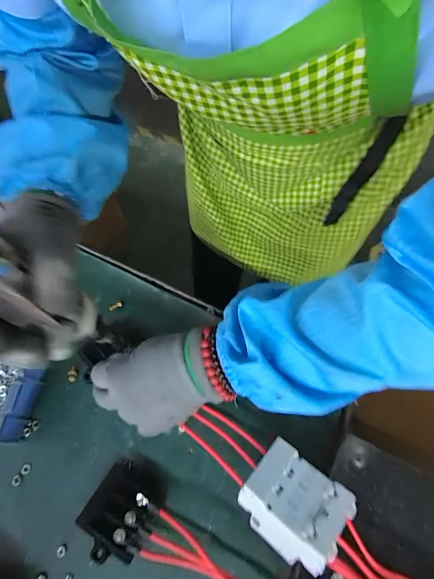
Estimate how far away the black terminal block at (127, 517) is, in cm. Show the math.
Edge pixels: (155, 462), (92, 560)
True span ~ 11.0 cm
Span in pixels = sqrt((155 - 92)**2 + (560 - 462)**2) = 117 px
Focal length ~ 330 px
Distance from the camera = focal length * true span / span in pixels = 330 * 11.0 / 117 = 31.0 cm
